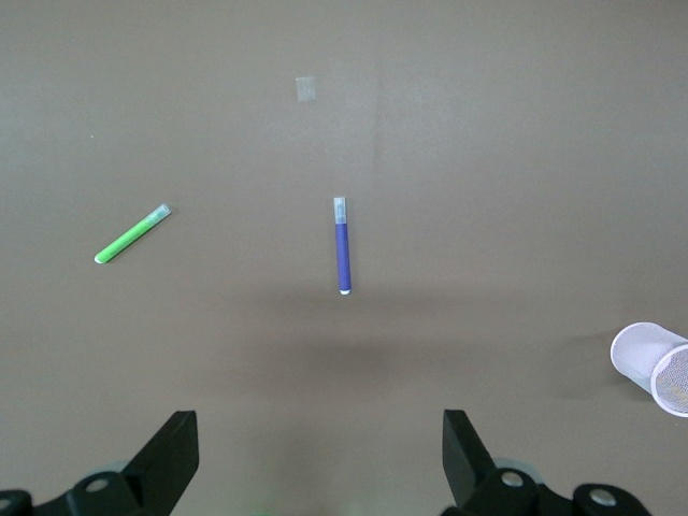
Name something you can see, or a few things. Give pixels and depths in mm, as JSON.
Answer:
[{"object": "dark purple pen", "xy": [343, 245], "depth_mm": 567}, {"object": "pink holder", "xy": [650, 369], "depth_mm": 483}, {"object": "light green pen", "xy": [132, 234], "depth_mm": 590}]

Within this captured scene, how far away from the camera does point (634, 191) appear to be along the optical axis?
1.744 ft

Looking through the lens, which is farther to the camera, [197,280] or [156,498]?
[197,280]

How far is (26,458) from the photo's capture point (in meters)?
0.666

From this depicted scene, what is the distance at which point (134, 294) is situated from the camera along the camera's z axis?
610 millimetres

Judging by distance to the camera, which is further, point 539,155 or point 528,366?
point 528,366

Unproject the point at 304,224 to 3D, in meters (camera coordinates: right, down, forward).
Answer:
(-0.059, -0.053, 0.574)

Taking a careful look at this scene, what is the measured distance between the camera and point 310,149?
557 millimetres

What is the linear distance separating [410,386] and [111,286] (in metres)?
0.461

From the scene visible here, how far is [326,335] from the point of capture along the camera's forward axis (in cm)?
59.5

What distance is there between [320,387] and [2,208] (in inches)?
21.07

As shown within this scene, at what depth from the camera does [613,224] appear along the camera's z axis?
54.0cm

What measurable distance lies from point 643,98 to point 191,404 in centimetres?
74.5

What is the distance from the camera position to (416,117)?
0.540 metres

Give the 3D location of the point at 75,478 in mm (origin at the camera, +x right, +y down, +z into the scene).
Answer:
(-437, 348, 664)

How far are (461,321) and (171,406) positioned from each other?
1.482 feet

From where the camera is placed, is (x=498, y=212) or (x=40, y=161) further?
(x=40, y=161)

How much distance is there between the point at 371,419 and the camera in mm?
608
